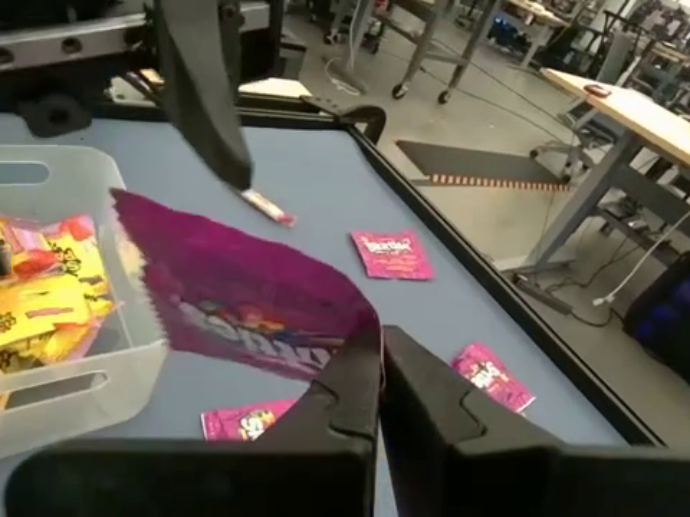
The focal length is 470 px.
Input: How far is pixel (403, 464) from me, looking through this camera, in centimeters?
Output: roughly 8.0 centimeters
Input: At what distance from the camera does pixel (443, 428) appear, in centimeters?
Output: roughly 6.2 centimeters
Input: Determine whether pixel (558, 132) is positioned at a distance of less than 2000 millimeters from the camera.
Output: no
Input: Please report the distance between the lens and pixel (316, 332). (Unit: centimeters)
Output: roughly 11.6 centimeters
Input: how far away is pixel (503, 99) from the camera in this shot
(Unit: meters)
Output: roughly 4.734 meters
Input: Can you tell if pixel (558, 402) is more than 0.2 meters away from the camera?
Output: yes
